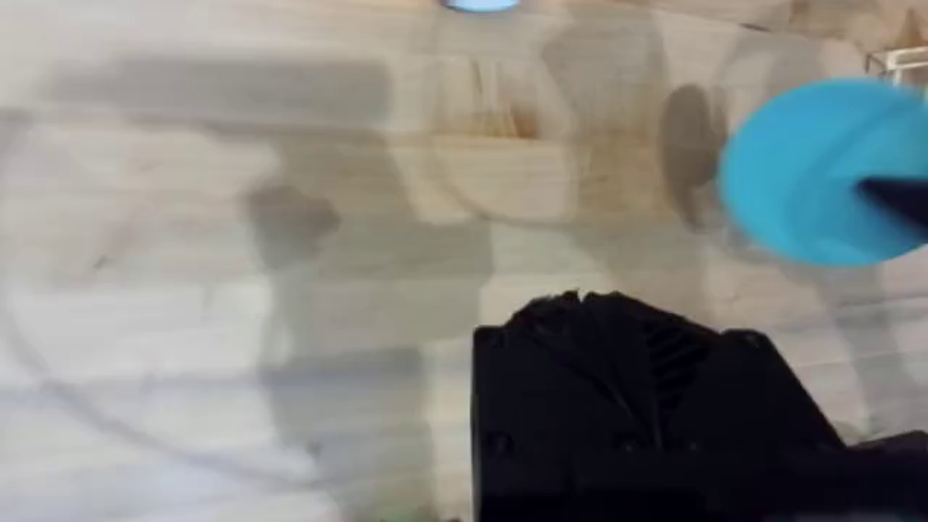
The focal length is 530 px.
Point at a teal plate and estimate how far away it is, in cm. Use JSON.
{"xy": [819, 166], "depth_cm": 29.9}
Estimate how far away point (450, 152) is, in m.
0.325
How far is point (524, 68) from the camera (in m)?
0.330
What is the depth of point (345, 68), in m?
0.292
